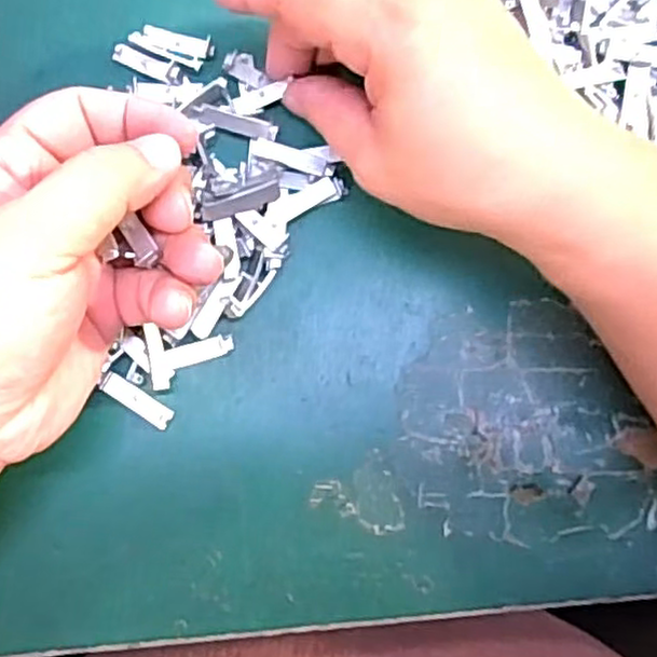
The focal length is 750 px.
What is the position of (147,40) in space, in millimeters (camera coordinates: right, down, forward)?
(-68, -108, 269)

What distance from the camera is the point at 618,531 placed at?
10.80 inches

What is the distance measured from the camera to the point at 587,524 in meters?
0.273

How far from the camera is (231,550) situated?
25.8 cm

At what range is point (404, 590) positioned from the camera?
0.264 metres

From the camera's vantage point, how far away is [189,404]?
0.262 metres

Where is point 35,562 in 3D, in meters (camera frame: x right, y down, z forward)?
(-0.098, 0.078, 0.250)

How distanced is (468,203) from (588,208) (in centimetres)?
3.2

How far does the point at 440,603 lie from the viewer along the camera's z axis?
26.5cm

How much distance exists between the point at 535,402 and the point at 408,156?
105mm

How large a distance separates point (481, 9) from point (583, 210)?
6.7 cm

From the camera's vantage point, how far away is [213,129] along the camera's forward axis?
0.883 feet

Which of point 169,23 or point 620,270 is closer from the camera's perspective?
point 620,270

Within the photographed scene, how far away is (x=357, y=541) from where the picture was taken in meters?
0.264

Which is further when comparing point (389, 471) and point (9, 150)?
point (389, 471)

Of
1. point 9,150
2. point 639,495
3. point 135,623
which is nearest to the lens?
point 9,150

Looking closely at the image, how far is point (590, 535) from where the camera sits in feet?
0.897

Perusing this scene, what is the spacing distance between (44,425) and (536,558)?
0.553ft

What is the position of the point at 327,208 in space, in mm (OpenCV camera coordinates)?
(-1, -44, 274)

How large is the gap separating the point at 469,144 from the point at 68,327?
0.120m

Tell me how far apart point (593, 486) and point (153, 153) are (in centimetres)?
18.6

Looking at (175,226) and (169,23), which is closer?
(175,226)

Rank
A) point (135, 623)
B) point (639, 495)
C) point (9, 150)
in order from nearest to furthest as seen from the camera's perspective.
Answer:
point (9, 150), point (135, 623), point (639, 495)
